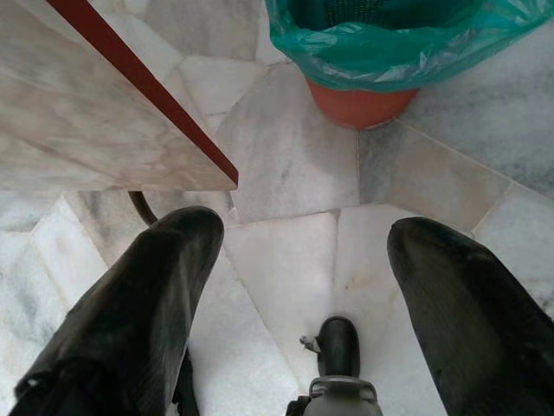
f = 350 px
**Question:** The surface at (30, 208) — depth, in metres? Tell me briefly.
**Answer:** The surface at (30, 208) sits about 0.763 meters away.

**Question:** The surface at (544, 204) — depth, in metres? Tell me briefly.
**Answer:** The surface at (544, 204) sits about 0.603 meters away.

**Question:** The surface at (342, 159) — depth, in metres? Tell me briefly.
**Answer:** The surface at (342, 159) sits about 0.667 meters away.

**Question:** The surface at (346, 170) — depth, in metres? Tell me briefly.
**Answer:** The surface at (346, 170) sits about 0.663 meters away.

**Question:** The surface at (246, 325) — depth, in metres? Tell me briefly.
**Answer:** The surface at (246, 325) sits about 0.645 meters away.

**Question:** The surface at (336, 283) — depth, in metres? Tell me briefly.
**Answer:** The surface at (336, 283) sits about 0.631 meters away.

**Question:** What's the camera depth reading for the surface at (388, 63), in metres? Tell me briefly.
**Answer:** Approximately 0.390 meters.

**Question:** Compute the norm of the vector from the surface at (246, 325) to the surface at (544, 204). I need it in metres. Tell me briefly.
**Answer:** Close to 0.577 meters.

